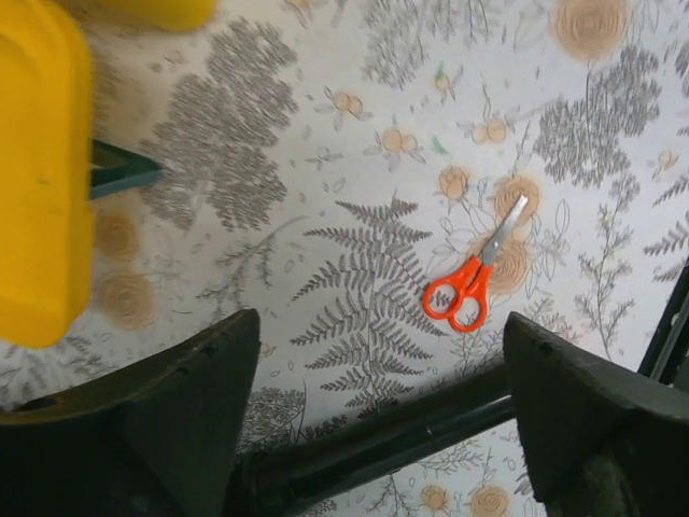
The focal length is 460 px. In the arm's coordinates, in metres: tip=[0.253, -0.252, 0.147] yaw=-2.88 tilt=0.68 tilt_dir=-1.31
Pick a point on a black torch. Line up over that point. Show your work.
Black torch: at (389, 432)
Spot straight below the gripper: (380, 248)
Error right in the image ≈ 0.006 m
Error up in the image ≈ -0.110 m
Image right, in the arm's axes = (cos(yaw), sin(yaw)) = (cos(-2.88), sin(-2.88)) = (-0.966, -0.259)
Image up, in the arm's axes = (-sin(yaw), cos(yaw)) = (0.259, -0.966)
Move = error right · image right + error up · image up = 0.006 · (-0.966, -0.259) + (-0.110) · (0.259, -0.966) = (-0.034, 0.105) m
Goal = tip + move = (0.253, -0.252) + (-0.034, 0.105) = (0.219, -0.147) m
Distance to move = √((-0.034)² + 0.105²) = 0.110 m
Lined up to begin with (within 0.02 m)? 0.110 ≥ 0.02, so no
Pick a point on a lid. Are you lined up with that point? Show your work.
Lid: at (1, 162)
Spot straight below the gripper: (380, 248)
Error right in the image ≈ -0.167 m
Error up in the image ≈ 0.051 m
Image right, in the arm's axes = (cos(yaw), sin(yaw)) = (cos(-2.88), sin(-2.88)) = (-0.966, -0.259)
Image up, in the arm's axes = (-sin(yaw), cos(yaw)) = (0.259, -0.966)
Move = error right · image right + error up · image up = -0.167 · (-0.966, -0.259) + 0.051 · (0.259, -0.966) = (0.175, -0.006) m
Goal = tip + move = (0.253, -0.252) + (0.175, -0.006) = (0.428, -0.258) m
Distance to move = √(0.175² + (-0.006)²) = 0.175 m
Lined up (within 0.02 m)? 0.175 ≥ 0.02, so no
